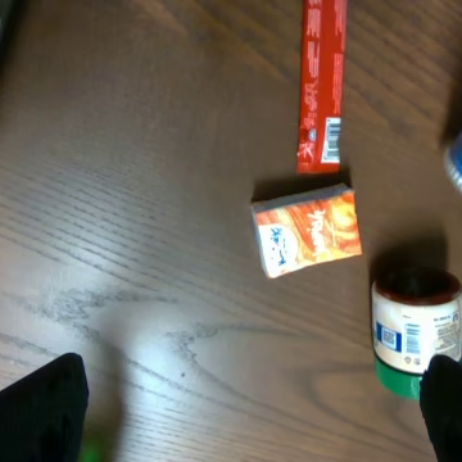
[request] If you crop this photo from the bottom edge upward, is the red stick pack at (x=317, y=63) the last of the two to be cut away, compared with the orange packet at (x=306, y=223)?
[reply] yes
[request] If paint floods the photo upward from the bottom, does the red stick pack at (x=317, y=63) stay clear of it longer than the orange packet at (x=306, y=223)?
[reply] yes
